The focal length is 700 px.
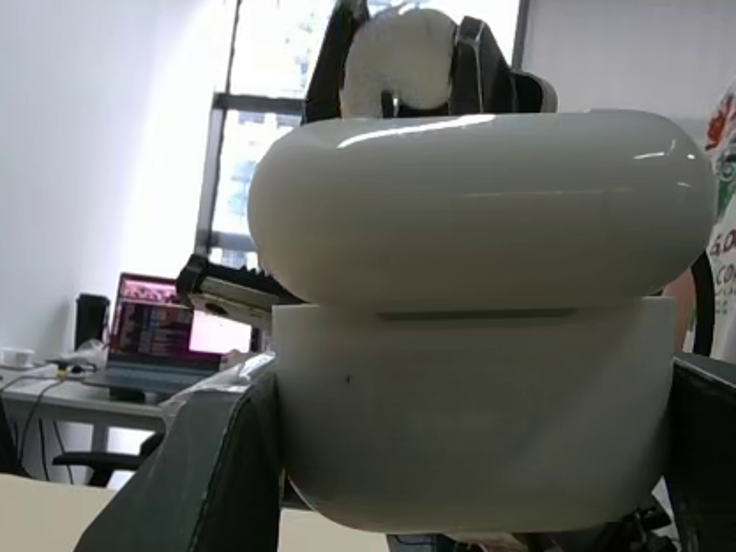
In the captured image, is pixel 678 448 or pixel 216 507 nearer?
pixel 216 507

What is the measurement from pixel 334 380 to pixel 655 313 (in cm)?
4.1

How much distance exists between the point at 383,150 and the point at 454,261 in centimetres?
1.5

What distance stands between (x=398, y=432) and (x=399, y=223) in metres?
0.027

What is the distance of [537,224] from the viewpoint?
3.07 inches

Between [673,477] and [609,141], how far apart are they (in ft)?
0.145

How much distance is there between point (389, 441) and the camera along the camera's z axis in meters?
0.088

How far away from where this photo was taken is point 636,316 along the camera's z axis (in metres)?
0.086

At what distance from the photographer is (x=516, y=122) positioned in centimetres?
8.3

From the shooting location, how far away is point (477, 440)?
0.086 metres

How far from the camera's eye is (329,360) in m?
0.089

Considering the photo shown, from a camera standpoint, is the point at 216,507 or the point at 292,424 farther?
the point at 292,424

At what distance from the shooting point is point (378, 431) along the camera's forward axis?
8.8cm

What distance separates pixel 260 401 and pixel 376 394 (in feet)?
0.049

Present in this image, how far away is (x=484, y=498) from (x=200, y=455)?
1.41 inches

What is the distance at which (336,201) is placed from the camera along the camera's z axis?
80mm

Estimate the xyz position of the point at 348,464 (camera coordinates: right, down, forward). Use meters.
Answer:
(-0.003, 0.025, 0.089)

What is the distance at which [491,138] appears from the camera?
0.266 ft

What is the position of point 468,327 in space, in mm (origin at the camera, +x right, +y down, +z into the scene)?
(12, 7, 86)

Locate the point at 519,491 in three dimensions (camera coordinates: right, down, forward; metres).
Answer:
(0.019, 0.027, 0.085)

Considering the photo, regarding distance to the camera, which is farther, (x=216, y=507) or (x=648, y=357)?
(x=648, y=357)
